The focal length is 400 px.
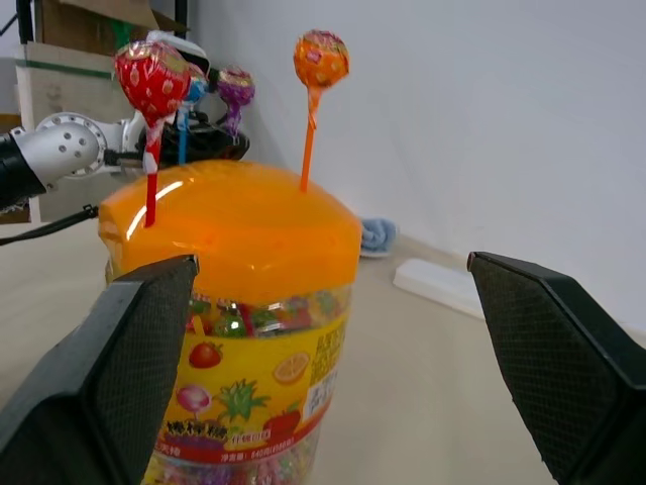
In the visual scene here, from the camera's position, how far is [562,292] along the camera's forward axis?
70 millimetres

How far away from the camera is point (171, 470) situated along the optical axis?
19.9 cm

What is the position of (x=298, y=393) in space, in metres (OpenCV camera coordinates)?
(-0.009, 0.078, 0.199)

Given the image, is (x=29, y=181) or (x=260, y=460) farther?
(x=29, y=181)

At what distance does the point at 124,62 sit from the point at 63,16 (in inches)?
39.59

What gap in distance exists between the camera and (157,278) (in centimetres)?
7.7

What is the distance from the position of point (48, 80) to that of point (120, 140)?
0.749m

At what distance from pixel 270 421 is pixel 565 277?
0.163m

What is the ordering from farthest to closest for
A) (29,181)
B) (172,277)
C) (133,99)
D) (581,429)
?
(29,181), (133,99), (172,277), (581,429)

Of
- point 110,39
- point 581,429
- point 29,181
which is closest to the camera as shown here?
point 581,429

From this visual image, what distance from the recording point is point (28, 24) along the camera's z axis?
918mm

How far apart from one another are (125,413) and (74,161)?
1.225 feet

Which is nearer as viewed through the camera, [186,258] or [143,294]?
[143,294]

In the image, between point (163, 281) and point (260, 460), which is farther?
point (260, 460)

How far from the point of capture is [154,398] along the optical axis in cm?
7.3

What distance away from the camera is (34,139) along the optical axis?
0.350 metres

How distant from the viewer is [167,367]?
8.0cm

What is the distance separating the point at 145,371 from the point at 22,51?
1.125 m

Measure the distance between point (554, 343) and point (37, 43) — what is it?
1160mm

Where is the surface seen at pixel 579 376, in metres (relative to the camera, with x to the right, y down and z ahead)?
(0.042, 0.022, 0.062)

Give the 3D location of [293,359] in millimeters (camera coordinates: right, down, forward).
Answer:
(-11, 58, 190)

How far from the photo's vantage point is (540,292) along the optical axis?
0.234ft

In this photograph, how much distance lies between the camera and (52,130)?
35.6 centimetres
